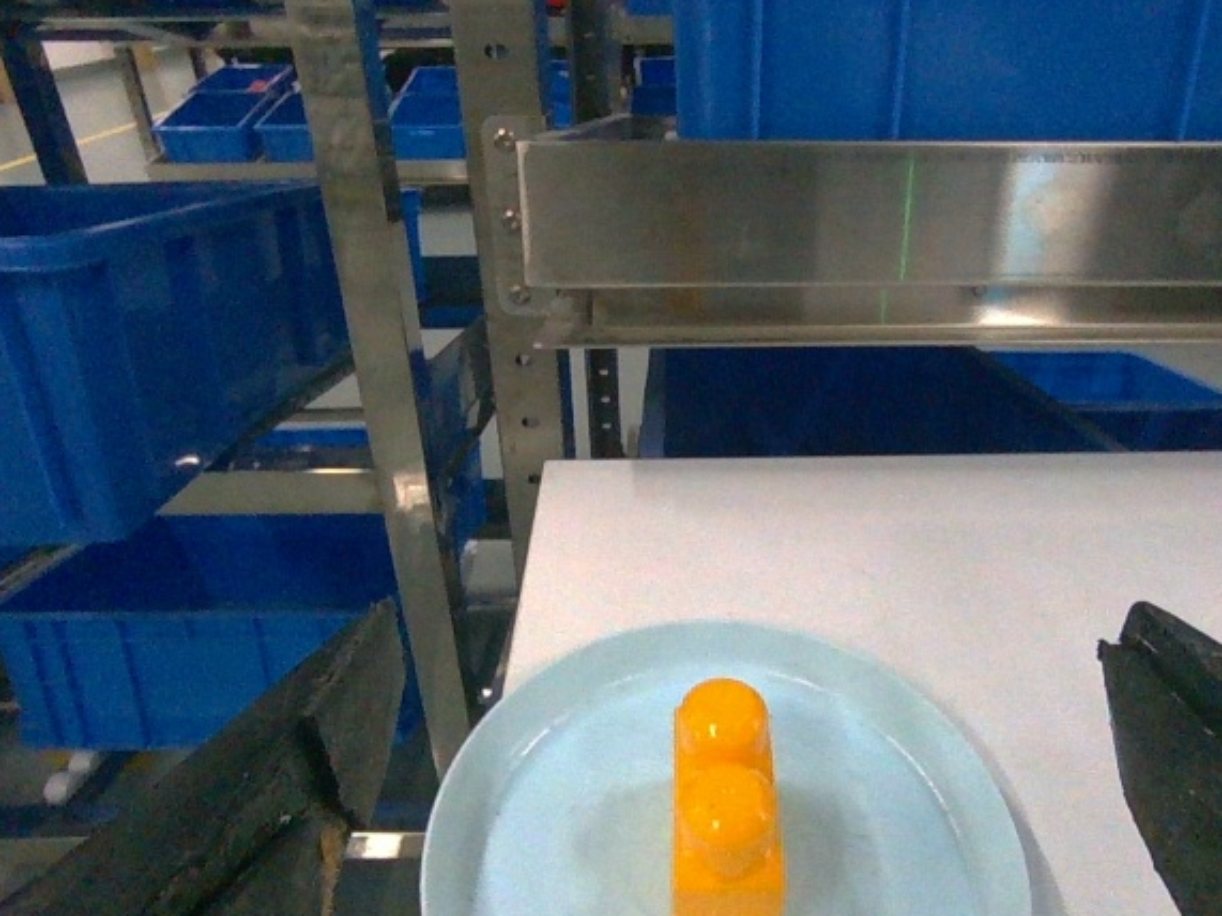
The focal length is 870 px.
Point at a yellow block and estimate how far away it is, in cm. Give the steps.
Pixel: (726, 822)
Edges: (672, 812), (777, 814)
Size in pixels = sqrt((777 - 672)^2 + (814 - 812)^2) = 105 px
Real size: about 2.9 cm
Distance from the camera = focal length * real size / size in pixels = 870 * 2.9 / 105 = 24.0 cm
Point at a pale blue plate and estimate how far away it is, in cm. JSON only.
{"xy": [553, 822], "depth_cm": 28.7}
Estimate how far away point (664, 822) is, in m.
0.29
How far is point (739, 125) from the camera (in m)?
0.40
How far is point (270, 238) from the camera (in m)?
0.69
